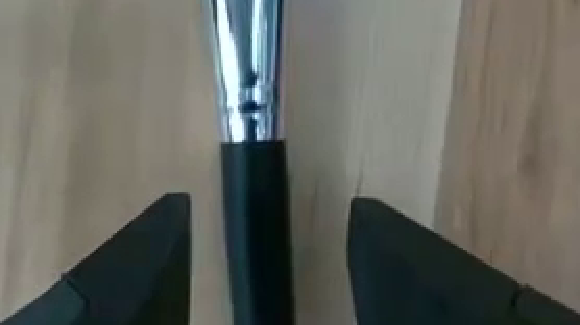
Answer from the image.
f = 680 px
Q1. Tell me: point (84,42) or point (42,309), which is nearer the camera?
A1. point (42,309)

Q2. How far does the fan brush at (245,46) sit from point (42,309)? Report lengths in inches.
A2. 2.7 in

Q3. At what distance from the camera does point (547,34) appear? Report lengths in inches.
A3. 5.5 in

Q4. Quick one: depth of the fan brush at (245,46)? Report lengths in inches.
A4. 4.8 in

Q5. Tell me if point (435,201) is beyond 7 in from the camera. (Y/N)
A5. N

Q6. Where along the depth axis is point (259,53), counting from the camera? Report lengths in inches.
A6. 4.8 in

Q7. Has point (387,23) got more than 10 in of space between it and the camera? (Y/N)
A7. N

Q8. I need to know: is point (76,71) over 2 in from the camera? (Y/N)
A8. Y

